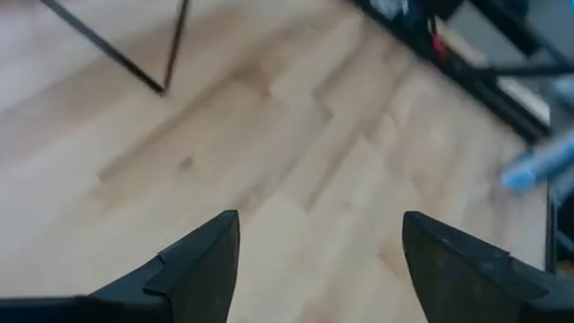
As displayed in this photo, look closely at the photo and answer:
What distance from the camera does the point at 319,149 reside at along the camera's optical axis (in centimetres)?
43.7

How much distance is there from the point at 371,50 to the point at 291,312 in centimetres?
45.0

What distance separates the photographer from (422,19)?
0.63 m

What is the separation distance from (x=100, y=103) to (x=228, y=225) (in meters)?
0.32

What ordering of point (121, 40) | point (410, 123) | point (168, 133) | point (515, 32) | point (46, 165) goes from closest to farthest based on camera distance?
point (46, 165) < point (168, 133) < point (121, 40) < point (410, 123) < point (515, 32)

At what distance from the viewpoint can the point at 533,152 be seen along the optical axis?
517mm

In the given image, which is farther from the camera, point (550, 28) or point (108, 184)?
point (550, 28)

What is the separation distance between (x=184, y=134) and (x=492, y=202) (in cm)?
44.5

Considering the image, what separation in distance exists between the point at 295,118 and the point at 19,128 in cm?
28.0

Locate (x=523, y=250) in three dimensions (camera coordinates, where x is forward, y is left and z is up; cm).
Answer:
(49.5, -33.1, -12.5)

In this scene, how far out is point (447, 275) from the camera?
80 mm

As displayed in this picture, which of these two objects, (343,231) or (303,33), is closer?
(343,231)

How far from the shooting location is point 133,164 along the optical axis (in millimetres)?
332

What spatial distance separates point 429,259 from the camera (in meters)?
0.09

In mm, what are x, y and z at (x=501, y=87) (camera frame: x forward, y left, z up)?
(675, -407, 141)

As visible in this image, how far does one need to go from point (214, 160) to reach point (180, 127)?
0.05 metres

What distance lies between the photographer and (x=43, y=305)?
0.117 ft

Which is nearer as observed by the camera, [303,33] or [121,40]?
[121,40]

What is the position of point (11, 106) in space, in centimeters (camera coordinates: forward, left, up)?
(31.5, 24.1, 4.9)

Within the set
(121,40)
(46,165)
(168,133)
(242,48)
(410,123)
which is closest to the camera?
(46,165)

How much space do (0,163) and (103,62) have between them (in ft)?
0.47

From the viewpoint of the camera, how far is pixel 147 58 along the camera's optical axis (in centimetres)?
40.3

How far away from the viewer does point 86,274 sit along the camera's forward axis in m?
0.27
